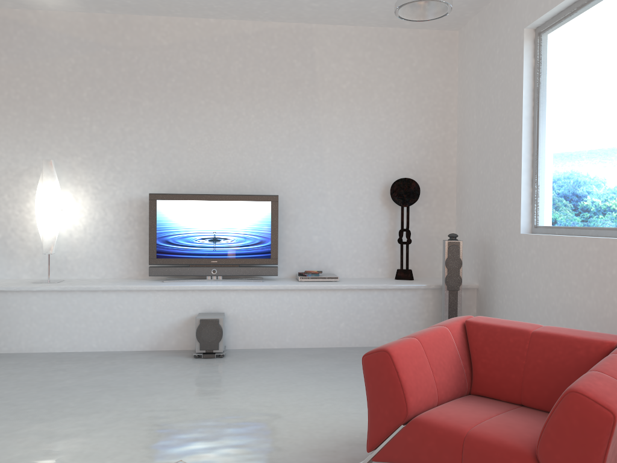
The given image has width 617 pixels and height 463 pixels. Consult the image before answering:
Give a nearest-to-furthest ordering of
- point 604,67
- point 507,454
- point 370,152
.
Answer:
point 507,454
point 604,67
point 370,152

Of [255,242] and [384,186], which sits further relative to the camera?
[384,186]

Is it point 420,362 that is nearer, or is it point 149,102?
point 420,362

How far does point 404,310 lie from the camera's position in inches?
219

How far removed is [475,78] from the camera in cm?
570

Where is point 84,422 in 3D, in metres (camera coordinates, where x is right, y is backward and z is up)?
(-1.43, -3.40, -1.22)

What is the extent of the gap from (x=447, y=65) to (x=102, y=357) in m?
4.84

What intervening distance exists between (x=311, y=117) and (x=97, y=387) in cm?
353

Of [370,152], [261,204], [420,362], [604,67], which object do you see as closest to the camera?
[420,362]

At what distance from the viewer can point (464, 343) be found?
119 inches

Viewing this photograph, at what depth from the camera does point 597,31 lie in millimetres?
3903

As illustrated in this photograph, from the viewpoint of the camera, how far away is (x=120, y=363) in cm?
479

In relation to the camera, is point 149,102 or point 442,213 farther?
point 442,213

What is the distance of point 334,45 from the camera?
237 inches

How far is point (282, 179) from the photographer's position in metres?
5.99

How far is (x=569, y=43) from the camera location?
13.9ft

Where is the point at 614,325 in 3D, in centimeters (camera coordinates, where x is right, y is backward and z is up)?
(201, -351, -62)

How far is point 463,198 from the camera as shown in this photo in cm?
599

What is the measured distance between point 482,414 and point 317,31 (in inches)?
186

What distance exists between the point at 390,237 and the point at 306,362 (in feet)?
6.30

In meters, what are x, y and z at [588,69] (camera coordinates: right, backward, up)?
(2.10, -4.00, 1.21)

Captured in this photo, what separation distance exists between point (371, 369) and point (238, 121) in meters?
3.95

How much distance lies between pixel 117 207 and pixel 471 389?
4.27 m
